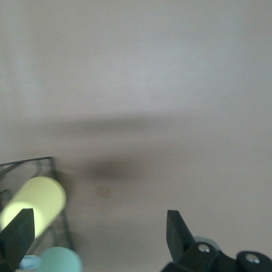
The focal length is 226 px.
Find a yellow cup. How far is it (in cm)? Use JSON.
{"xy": [33, 202], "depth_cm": 32.0}
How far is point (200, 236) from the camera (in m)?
0.45
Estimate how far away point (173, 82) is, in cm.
41.1
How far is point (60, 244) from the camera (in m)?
0.47
